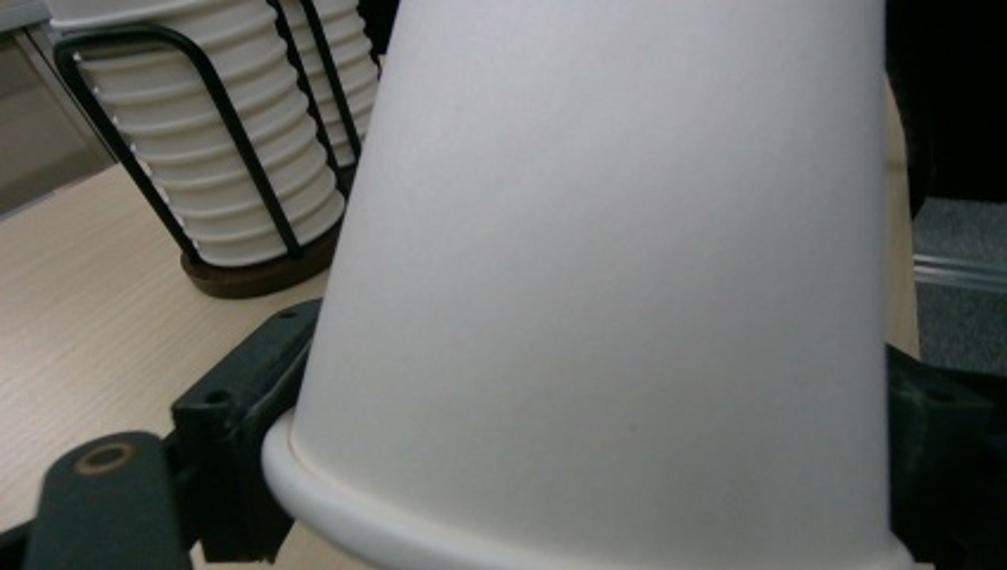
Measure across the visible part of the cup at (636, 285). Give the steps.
Actual span ≈ 7.0 cm
Opposite edges: (328, 285), (887, 285)
Span in pixels = 887 − 328 = 559 px
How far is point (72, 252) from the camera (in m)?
0.350
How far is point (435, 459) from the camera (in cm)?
5.6
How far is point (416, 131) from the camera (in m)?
0.063
